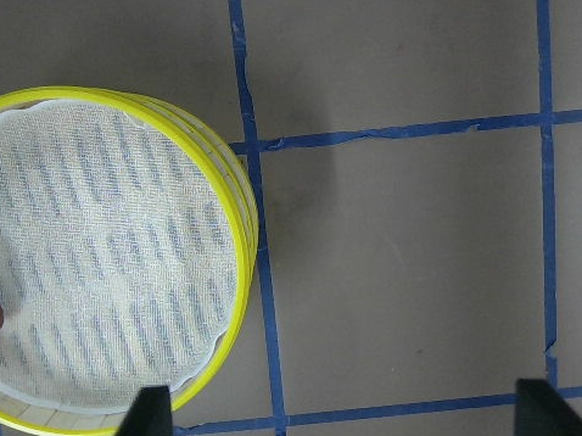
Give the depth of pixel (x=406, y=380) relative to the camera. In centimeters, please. 48.9 cm.
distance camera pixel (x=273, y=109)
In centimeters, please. 44.3 cm.
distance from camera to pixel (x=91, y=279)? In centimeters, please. 38.1 cm.
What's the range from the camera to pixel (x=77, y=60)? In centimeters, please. 43.5 cm.
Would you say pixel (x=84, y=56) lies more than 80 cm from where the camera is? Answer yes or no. No.
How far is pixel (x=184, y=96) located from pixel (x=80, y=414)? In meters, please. 0.240 m.
